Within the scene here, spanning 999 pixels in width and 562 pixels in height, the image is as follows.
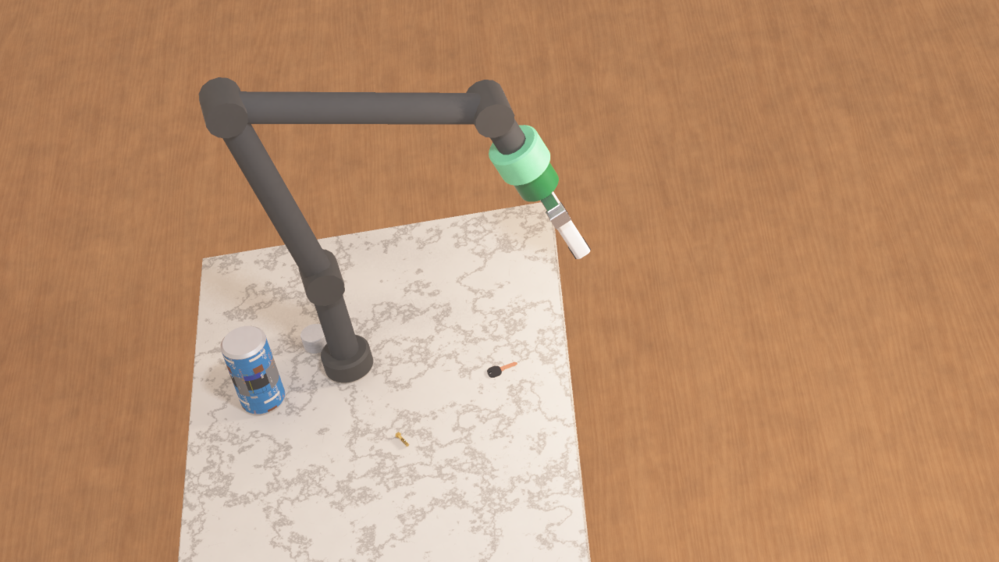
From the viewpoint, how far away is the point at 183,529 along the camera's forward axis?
287.2 centimetres

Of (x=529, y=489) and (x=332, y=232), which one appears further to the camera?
(x=332, y=232)

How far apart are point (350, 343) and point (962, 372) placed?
4.508ft

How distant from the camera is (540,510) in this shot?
2.79 meters

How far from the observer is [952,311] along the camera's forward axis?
3978 mm

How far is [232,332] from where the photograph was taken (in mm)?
2964

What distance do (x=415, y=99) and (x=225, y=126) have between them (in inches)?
10.25

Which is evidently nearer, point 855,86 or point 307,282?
point 307,282

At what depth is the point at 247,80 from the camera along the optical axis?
193.60 inches

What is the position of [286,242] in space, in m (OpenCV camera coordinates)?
(-0.291, -0.053, 2.856)

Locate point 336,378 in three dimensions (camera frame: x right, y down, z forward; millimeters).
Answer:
(-235, 140, 3019)

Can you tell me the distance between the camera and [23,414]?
13.831 ft

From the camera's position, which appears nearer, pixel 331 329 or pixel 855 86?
pixel 331 329

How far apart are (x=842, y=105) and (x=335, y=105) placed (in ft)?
6.51

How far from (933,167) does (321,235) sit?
4.223 ft

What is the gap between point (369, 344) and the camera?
10.095ft

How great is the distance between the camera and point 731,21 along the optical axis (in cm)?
476.0
